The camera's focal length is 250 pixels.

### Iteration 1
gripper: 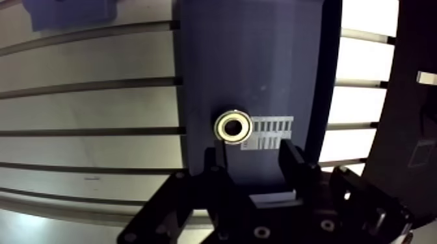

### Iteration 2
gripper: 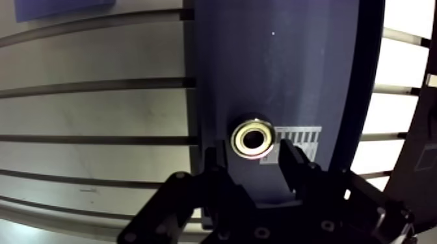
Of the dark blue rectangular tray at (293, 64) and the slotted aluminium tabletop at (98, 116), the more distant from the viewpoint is the slotted aluminium tabletop.
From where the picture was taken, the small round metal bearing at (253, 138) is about 19 centimetres away.
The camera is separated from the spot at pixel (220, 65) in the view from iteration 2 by 17 centimetres.
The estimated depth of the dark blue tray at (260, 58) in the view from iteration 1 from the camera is 20 centimetres.
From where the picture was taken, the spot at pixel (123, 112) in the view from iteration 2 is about 19 centimetres away.
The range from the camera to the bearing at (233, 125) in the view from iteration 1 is 23 centimetres.
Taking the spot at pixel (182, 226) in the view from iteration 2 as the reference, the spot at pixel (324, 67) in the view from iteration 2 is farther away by 5 centimetres.
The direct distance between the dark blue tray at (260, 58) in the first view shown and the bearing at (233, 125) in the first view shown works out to 7 centimetres.
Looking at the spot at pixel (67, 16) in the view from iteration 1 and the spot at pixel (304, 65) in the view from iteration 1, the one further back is the spot at pixel (304, 65) in the view from iteration 1.
